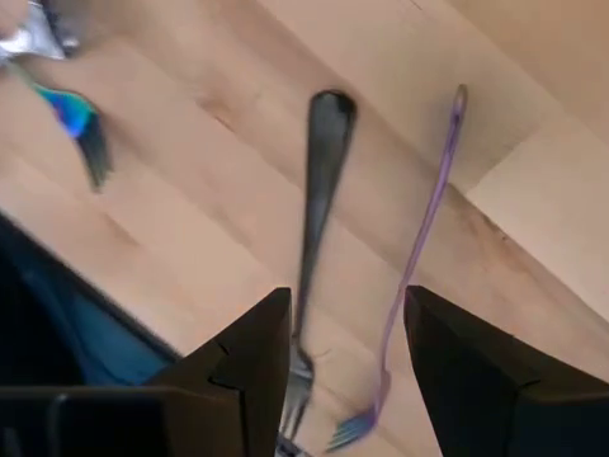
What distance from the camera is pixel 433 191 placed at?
0.524 ft

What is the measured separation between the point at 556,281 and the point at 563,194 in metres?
0.036

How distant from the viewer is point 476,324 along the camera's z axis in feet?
0.263

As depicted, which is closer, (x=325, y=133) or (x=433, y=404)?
(x=433, y=404)

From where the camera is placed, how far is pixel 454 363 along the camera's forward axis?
2.97 inches

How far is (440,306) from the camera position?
90 mm

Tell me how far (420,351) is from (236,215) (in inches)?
4.87

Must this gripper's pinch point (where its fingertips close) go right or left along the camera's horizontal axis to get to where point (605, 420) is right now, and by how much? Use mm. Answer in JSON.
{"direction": "right", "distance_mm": 18}

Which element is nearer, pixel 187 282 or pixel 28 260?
pixel 187 282

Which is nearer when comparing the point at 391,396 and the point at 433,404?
the point at 433,404

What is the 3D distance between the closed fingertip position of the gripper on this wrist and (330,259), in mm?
81

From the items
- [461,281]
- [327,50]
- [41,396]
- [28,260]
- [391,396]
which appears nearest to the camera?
[41,396]

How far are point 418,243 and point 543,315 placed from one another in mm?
60

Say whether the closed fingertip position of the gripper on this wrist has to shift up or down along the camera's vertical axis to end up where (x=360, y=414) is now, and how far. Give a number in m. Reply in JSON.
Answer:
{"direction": "down", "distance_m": 0.085}

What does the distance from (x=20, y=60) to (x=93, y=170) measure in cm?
6.1

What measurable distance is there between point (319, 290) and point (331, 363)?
46mm

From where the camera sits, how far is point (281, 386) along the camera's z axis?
0.085 m

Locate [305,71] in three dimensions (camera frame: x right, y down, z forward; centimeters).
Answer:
(0.0, -6.0, 15.6)

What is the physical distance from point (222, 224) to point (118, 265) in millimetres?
80

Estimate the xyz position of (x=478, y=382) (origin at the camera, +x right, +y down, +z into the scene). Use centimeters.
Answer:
(2.9, 2.6, 6.7)

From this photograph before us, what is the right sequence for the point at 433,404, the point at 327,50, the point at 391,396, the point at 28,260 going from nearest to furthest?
the point at 433,404 < the point at 327,50 < the point at 391,396 < the point at 28,260

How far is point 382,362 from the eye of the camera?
0.206 metres

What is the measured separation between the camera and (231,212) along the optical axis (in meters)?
0.196

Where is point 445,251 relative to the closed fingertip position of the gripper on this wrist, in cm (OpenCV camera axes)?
(4.6, -0.9, 6.0)

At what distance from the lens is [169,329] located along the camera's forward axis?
0.247m

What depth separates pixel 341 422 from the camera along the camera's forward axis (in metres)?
0.234

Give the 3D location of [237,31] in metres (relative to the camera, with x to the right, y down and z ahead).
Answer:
(-0.026, -0.076, 0.158)
